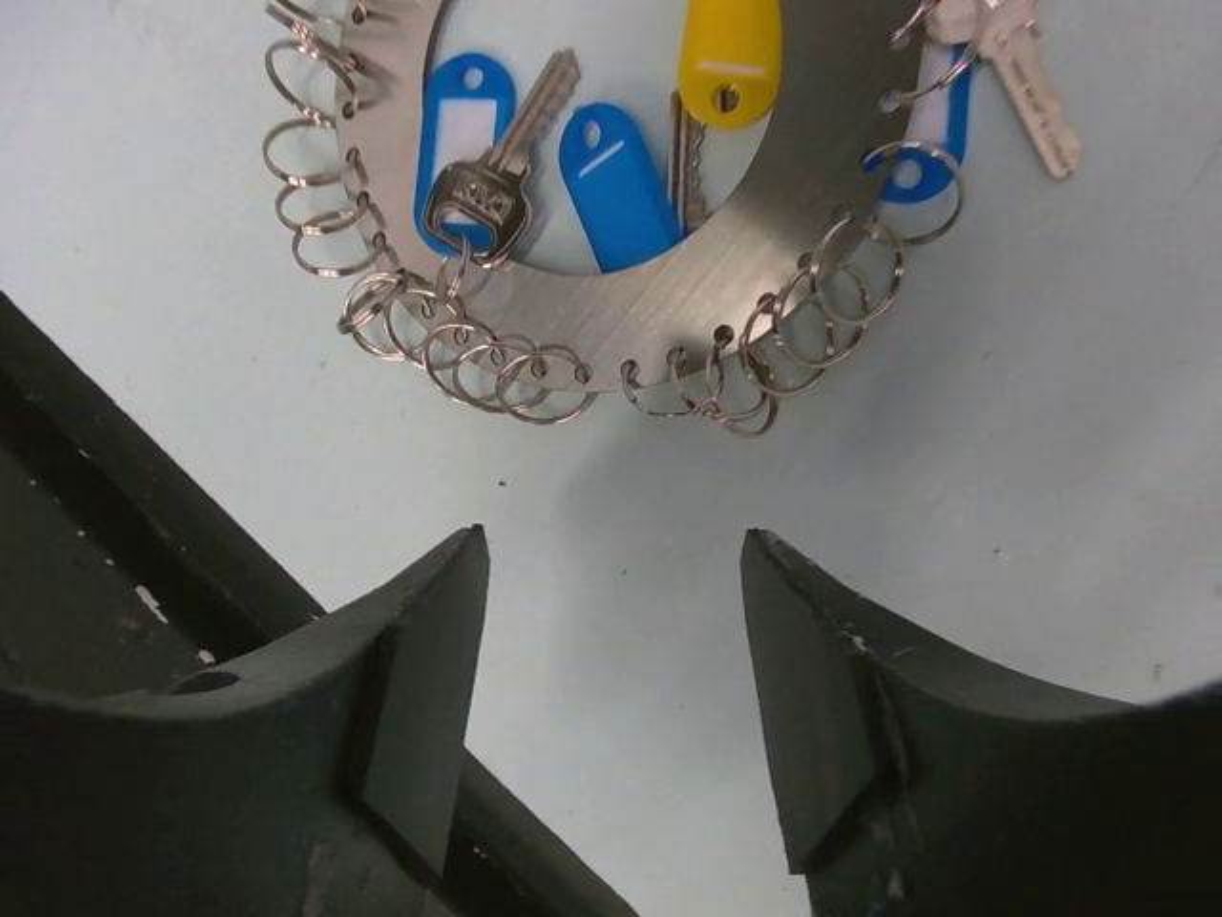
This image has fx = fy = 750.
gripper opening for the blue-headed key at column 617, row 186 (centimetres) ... 2
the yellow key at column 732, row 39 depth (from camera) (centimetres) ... 16
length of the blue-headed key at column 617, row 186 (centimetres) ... 4
